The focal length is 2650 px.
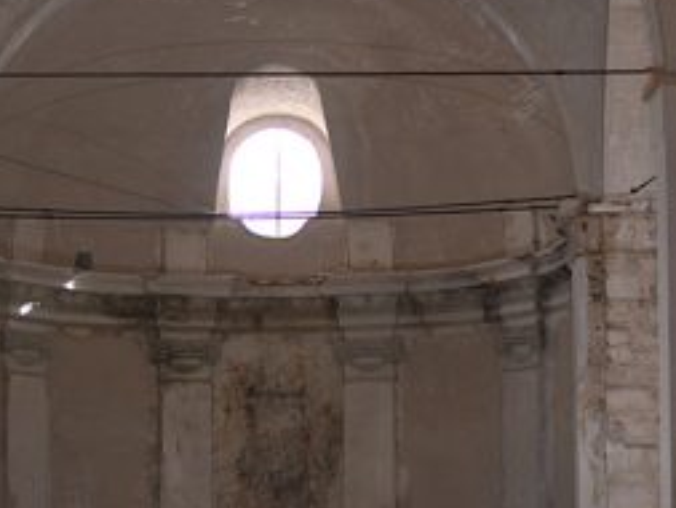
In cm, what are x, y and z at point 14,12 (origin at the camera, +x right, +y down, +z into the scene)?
(-325, -243, 2654)

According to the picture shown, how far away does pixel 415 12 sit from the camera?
1141 inches

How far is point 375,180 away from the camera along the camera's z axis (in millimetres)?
30971

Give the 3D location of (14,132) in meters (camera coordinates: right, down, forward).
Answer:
(-3.60, -1.35, 29.40)

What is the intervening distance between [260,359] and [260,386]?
0.32 meters

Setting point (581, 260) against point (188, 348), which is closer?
point (581, 260)

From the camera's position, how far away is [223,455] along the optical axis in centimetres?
3129

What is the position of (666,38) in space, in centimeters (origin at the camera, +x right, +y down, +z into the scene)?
(254, -166, 2051)

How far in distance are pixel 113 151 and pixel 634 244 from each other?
7254mm

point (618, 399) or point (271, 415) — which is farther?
point (271, 415)

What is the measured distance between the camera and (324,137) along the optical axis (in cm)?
3162

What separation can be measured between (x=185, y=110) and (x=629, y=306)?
7.03m

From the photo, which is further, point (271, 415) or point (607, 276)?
point (271, 415)

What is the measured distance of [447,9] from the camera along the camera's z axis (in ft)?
94.1

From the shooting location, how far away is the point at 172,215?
2940 centimetres

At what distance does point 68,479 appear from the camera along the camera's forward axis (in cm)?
3076

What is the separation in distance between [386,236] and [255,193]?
5.93 ft

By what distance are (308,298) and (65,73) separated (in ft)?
19.0

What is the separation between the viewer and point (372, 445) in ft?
102

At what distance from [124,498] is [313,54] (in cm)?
566

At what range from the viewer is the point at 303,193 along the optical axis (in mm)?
31889
